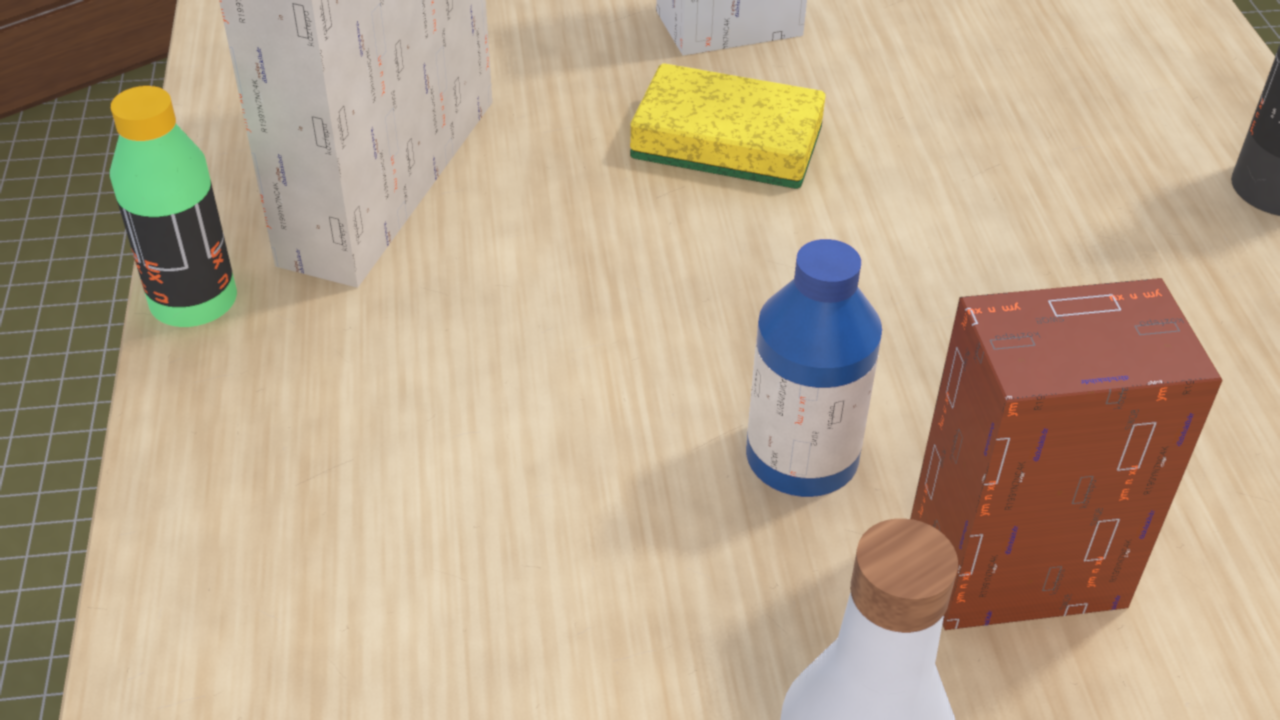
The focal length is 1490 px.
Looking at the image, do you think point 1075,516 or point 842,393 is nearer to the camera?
point 1075,516

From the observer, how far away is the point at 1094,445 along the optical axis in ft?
2.035

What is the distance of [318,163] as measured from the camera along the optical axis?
80.8 centimetres

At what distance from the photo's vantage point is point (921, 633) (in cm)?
44.8

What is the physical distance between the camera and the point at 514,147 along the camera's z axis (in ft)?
3.167

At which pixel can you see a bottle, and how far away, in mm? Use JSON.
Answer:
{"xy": [169, 212], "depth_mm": 786}

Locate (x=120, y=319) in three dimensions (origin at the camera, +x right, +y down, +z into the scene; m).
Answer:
(-0.730, -0.057, 2.098)

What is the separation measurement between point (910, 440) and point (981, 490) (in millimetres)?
157

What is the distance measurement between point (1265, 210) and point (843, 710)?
1.940 feet

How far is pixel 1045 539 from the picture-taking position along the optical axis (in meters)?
0.663

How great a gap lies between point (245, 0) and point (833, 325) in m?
0.335

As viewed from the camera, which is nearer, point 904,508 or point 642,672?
point 642,672

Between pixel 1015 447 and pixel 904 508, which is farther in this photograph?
pixel 904 508

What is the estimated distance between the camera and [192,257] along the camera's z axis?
0.811 meters

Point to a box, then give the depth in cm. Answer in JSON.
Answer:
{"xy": [1060, 445], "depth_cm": 61.7}

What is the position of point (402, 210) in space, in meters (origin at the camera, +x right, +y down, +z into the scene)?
(-0.143, -0.090, 0.900)

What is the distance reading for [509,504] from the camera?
754mm

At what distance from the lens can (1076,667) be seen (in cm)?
69.0

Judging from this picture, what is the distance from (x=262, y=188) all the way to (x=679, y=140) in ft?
0.853
